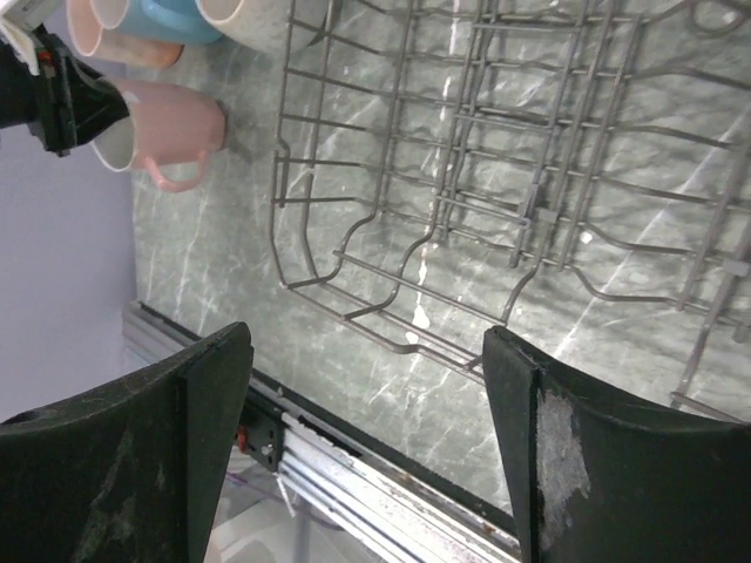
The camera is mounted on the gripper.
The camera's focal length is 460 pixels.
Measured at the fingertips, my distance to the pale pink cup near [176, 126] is thirty-nine centimetres.
